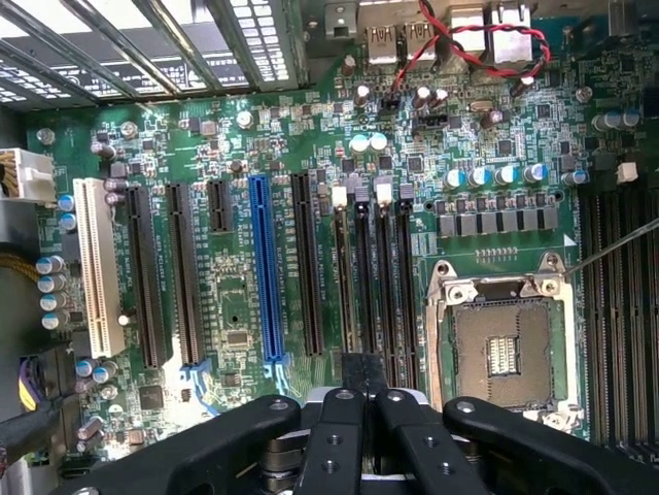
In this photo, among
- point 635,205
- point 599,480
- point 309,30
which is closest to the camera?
point 599,480

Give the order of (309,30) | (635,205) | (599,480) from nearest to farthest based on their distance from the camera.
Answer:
(599,480) → (309,30) → (635,205)

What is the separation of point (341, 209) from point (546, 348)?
0.13 metres

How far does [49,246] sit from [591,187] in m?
0.28

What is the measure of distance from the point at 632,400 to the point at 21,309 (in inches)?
12.46

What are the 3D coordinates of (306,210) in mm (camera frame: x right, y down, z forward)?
(-11, -20, 200)

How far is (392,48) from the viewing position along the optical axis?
187 millimetres

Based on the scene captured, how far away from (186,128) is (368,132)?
9.2 cm

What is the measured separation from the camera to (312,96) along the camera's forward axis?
0.20m

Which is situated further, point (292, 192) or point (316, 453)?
point (292, 192)

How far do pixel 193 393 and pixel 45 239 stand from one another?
109 mm

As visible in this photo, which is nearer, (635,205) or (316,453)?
(316,453)

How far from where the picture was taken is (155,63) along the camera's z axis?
0.17 metres

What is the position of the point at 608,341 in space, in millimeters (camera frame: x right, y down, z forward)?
(147, 47, 210)

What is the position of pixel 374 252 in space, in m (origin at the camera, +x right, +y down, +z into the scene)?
(0.023, 0.000, 0.207)

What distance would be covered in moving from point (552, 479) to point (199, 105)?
204mm

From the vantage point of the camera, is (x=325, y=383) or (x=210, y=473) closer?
(x=210, y=473)

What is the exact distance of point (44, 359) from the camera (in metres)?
0.19

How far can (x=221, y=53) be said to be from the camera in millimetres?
161

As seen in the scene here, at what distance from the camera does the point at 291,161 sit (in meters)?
0.21

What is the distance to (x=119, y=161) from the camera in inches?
8.06

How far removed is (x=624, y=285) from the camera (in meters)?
0.21

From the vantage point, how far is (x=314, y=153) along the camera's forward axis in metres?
0.20
